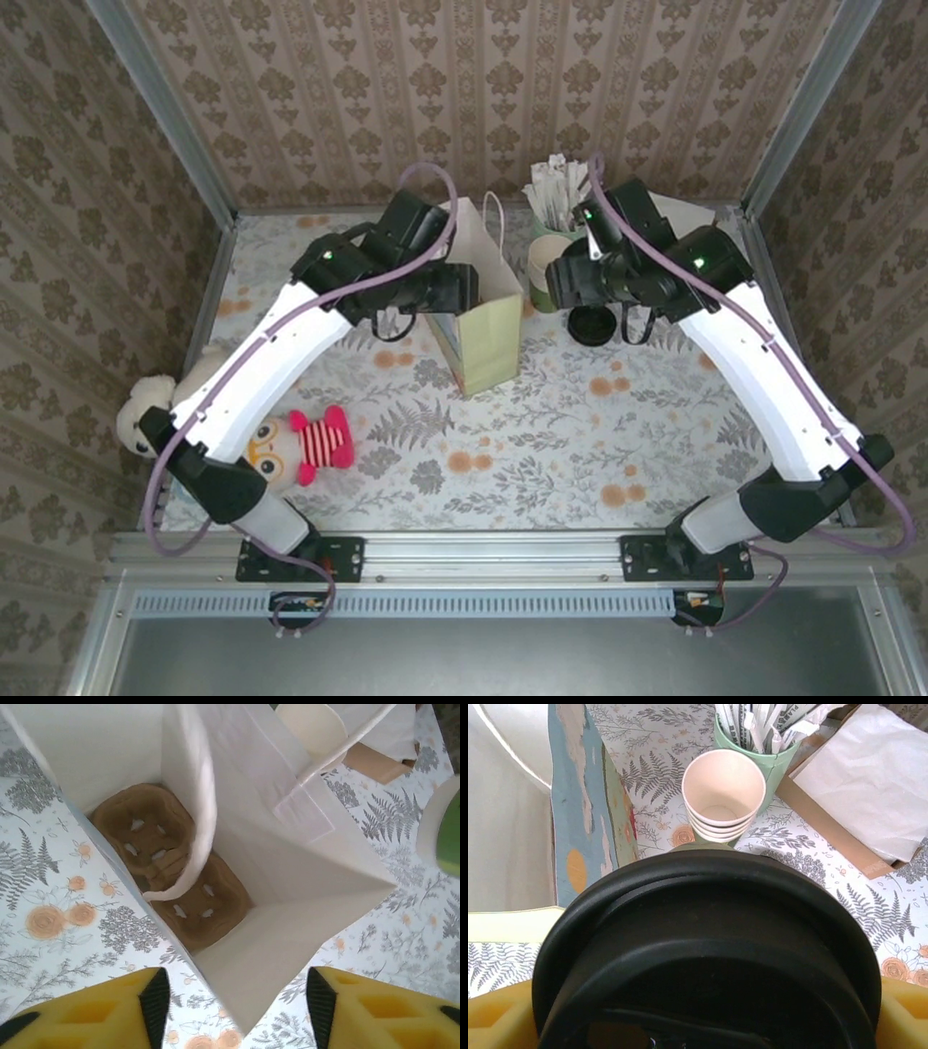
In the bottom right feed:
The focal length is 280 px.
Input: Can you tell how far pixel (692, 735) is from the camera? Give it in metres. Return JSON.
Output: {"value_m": 0.494}
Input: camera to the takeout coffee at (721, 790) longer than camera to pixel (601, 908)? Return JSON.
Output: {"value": true}
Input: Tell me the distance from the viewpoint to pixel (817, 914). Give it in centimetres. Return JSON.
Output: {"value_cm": 6.1}
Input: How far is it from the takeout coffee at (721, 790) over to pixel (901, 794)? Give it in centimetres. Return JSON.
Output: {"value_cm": 28.9}
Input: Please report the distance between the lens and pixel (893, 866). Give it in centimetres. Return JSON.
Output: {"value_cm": 39.0}
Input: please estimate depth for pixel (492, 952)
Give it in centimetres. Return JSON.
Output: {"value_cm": 40.5}
